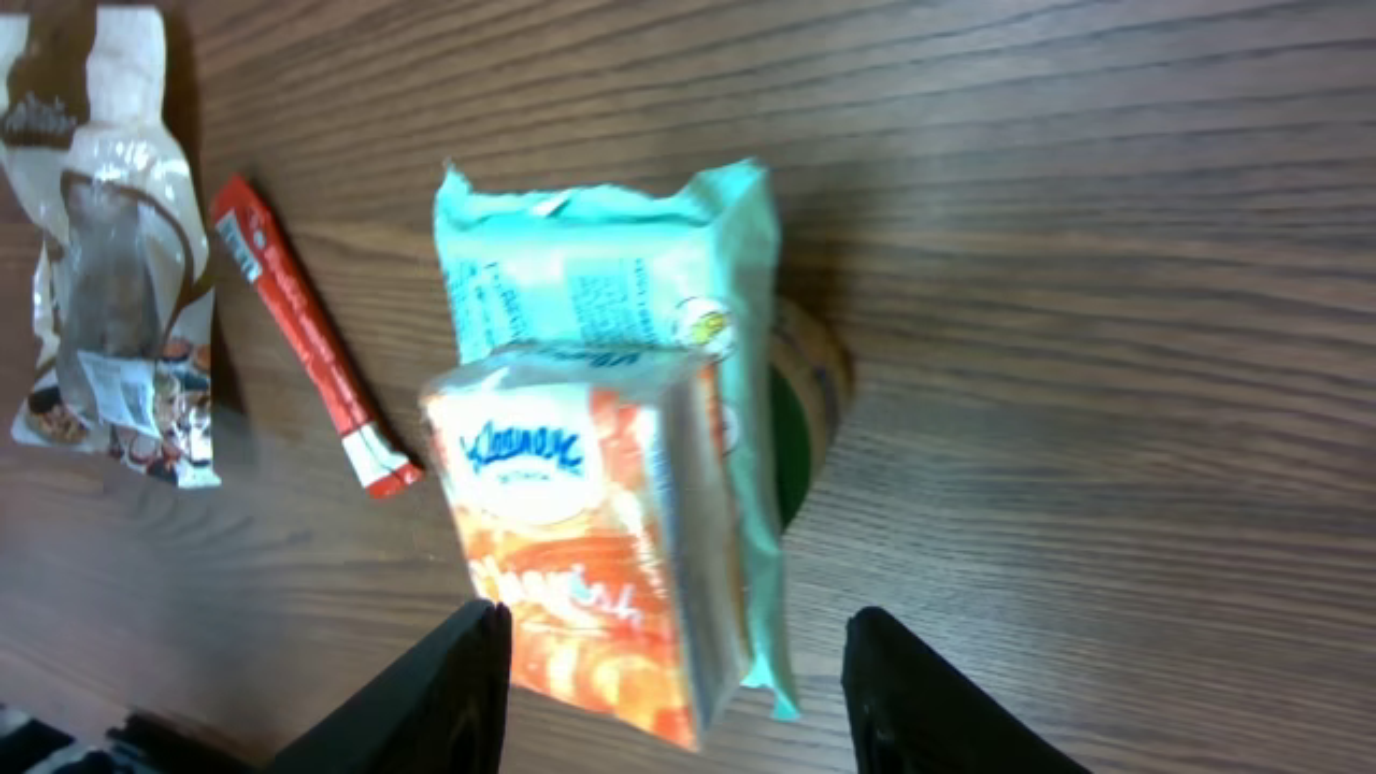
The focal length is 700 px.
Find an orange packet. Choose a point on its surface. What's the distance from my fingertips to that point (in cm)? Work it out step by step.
Where the fingertips would meet: at (680, 640), depth ≈ 9.5 cm
Orange packet: at (575, 443), depth ≈ 11.4 cm
Forward = object depth - fingertip depth = 11.4 - 9.5 = 1.9 cm
Right of the fingertips ≈ -1.7 cm
Down from the fingertips ≈ -2.5 cm
Straight-line distance = √(forward² + right² + down²) = √(1.9² + (-1.7)² + (-2.5)²) = 3.6 cm
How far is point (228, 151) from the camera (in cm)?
31.4
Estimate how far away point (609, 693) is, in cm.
13.9
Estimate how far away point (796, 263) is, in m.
0.23
